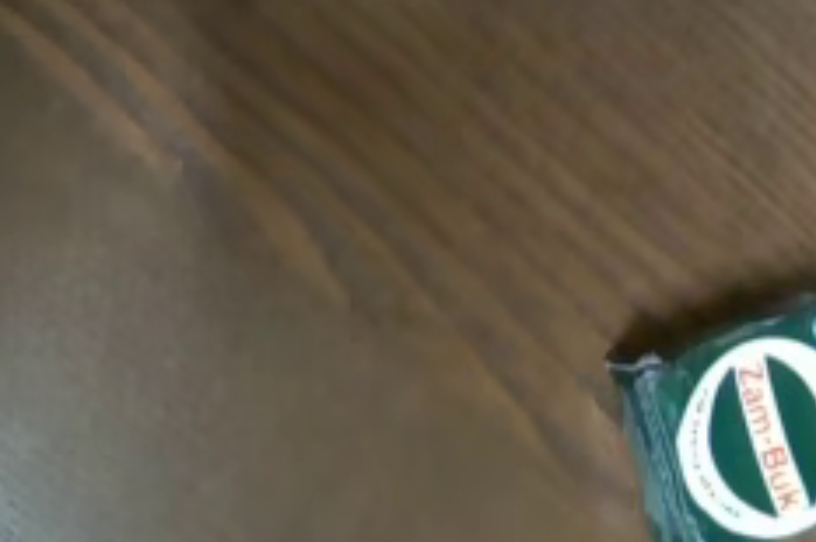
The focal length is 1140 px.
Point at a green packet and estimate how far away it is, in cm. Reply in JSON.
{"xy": [747, 414], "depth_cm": 31.5}
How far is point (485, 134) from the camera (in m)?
0.325
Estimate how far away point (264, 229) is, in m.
0.318
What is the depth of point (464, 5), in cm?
32.2
